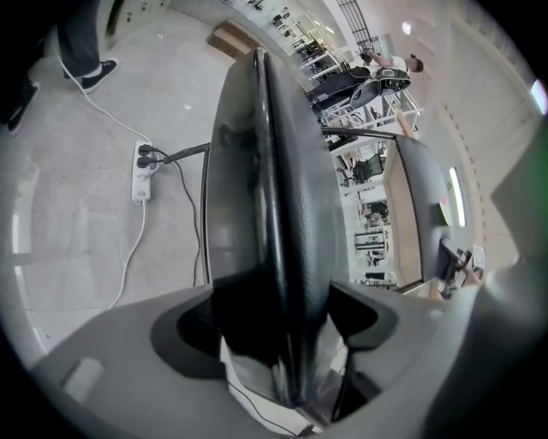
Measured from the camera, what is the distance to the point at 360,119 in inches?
65.37

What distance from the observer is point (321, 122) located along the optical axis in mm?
1956
